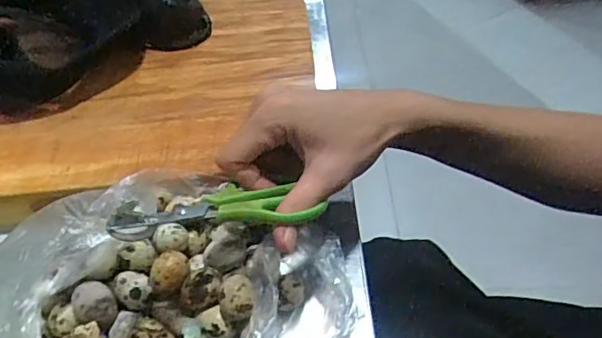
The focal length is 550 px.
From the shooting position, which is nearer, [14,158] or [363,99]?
[363,99]

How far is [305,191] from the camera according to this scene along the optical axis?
350 mm

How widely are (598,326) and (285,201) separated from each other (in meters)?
0.477

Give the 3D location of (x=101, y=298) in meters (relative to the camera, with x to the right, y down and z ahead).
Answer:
(-0.128, 0.083, 0.352)

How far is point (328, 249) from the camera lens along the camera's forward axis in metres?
0.368

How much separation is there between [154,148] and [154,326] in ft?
0.477

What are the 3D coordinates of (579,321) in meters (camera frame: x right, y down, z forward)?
(0.323, 0.177, 0.635)

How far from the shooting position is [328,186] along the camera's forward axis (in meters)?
0.357

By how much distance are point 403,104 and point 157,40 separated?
254mm

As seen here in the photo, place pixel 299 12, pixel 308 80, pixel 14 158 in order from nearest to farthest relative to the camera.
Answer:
1. pixel 14 158
2. pixel 308 80
3. pixel 299 12

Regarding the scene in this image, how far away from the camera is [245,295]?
347 millimetres

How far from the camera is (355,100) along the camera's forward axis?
0.380m

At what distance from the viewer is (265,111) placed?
361 mm

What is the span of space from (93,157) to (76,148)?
0.055ft

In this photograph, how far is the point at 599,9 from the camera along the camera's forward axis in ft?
7.086

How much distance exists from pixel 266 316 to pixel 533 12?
2.134m

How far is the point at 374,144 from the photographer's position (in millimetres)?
374

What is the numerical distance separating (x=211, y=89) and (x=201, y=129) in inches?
1.90

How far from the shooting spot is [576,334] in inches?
24.95

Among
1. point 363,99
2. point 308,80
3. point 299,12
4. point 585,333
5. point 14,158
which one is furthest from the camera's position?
point 585,333

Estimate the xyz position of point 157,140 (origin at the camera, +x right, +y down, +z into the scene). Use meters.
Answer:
(-0.115, -0.023, 0.439)

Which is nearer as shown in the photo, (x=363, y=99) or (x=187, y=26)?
(x=363, y=99)
